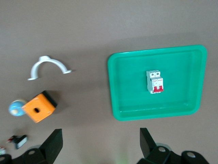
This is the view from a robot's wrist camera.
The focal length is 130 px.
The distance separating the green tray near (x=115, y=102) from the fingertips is 0.334 meters.
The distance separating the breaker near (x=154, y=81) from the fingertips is 0.313 meters.
